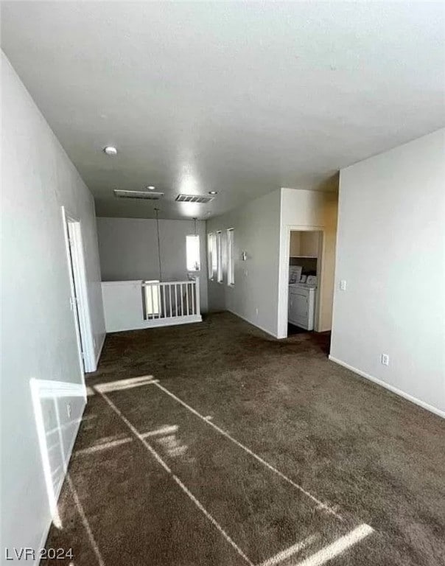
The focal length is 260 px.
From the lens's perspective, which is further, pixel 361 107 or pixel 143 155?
pixel 143 155

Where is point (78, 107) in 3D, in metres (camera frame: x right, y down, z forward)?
(-1.03, -1.26, 1.84)

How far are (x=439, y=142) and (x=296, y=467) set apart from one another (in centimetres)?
297

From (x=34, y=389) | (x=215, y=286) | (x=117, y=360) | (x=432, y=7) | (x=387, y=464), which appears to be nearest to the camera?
(x=432, y=7)

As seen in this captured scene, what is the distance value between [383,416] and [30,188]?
3.37 meters

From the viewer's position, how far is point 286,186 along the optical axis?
4.06 meters

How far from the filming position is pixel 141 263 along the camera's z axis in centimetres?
768

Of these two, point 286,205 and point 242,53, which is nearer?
point 242,53

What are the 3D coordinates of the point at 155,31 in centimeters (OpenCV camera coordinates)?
(-32, -119, 122)

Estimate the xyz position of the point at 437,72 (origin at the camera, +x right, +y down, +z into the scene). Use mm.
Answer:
(1274, -1248, 1526)

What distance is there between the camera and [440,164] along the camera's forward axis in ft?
7.55

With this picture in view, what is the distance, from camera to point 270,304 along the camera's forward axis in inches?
185

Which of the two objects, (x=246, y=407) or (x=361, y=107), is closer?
(x=361, y=107)

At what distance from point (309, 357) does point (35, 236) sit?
3526 mm

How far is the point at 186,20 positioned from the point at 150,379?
3.19m

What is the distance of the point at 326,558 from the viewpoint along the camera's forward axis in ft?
4.31

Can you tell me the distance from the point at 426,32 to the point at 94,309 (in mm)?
4215

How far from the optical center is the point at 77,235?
10.3ft

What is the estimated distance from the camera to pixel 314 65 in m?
1.46

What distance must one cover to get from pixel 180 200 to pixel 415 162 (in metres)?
3.67

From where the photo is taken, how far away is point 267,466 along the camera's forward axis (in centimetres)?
187

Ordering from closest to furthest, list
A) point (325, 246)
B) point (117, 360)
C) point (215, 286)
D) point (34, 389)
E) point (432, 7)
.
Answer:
point (432, 7) < point (34, 389) < point (117, 360) < point (325, 246) < point (215, 286)

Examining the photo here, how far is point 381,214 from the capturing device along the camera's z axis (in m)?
2.85
